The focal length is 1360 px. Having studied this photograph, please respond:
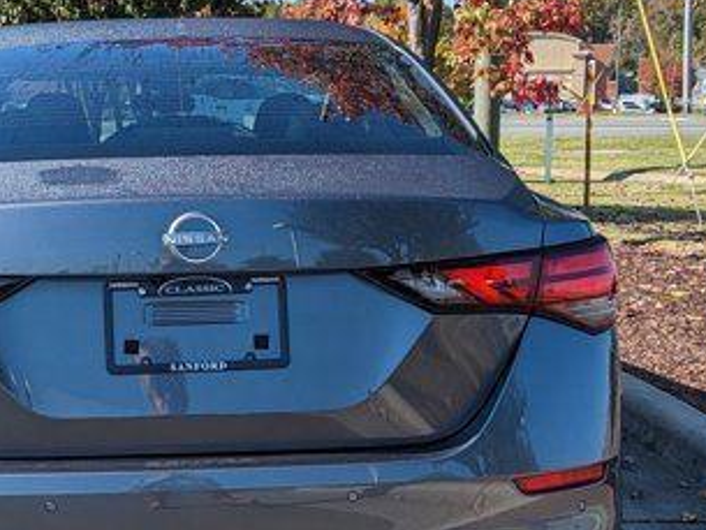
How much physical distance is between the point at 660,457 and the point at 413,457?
2.99m

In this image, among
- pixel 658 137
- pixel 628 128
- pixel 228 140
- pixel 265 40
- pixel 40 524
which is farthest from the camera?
pixel 628 128

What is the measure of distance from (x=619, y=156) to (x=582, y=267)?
77.2 ft

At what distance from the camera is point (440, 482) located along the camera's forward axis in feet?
9.39

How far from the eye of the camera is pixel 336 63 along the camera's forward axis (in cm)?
401

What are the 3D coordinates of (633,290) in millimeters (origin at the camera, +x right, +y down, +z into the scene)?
(1835, 172, 9206)

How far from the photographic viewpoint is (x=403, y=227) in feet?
9.55

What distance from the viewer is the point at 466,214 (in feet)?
9.82

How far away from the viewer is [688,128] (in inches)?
1760

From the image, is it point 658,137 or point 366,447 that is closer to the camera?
point 366,447

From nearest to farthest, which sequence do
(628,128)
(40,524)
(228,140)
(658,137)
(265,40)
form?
(40,524), (228,140), (265,40), (658,137), (628,128)

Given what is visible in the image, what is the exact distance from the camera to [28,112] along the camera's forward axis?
3509 mm

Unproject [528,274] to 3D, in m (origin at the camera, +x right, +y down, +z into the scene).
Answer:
(0.38, 0.02, 3.02)

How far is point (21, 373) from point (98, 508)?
0.32m

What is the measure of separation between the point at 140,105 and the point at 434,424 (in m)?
1.25

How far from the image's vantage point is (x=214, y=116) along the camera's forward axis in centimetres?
352

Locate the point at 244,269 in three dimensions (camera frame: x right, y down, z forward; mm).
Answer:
(-224, 9, 2790)

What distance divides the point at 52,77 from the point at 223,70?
0.48 meters

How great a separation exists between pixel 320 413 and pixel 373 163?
641 millimetres

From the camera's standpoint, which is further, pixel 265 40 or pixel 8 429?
pixel 265 40

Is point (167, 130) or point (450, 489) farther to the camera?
point (167, 130)

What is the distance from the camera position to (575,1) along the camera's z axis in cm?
995

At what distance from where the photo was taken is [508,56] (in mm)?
10053
